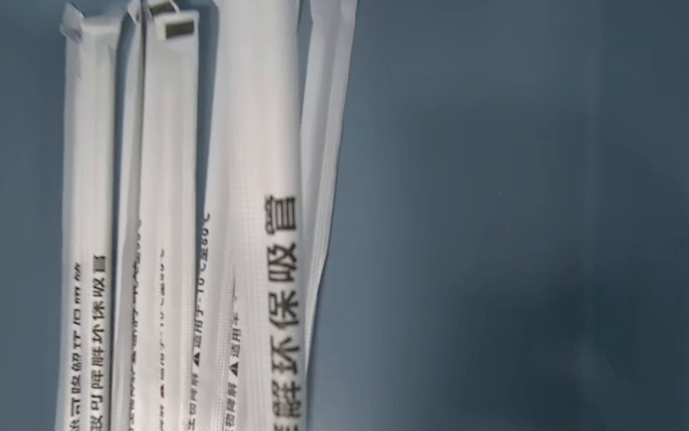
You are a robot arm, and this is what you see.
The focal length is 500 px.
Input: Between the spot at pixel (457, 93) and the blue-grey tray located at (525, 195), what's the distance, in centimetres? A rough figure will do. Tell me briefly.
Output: ~3cm
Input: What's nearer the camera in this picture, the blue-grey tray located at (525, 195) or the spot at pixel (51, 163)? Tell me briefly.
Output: Going with the blue-grey tray located at (525, 195).
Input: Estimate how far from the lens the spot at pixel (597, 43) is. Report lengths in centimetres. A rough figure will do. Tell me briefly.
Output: Maybe 15cm.
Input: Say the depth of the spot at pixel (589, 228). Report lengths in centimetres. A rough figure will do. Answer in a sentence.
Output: I'd say 14cm.
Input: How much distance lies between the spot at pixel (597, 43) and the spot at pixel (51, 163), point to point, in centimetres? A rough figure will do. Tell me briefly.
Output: About 17cm, straight-line.
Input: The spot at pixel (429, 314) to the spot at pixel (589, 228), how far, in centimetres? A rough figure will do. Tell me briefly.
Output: Estimated: 5cm.
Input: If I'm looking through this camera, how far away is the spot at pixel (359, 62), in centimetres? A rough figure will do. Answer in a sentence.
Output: I'd say 16cm.
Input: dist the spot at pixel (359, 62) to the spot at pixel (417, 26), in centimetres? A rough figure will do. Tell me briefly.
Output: Approximately 2cm.
